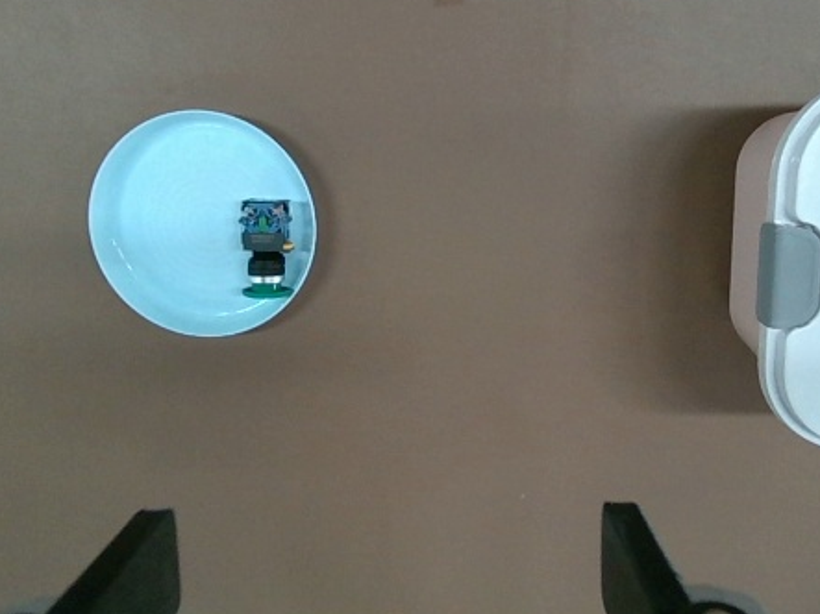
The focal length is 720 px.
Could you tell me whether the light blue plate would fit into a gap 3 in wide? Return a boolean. False
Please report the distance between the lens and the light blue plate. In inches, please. 23.0 in.
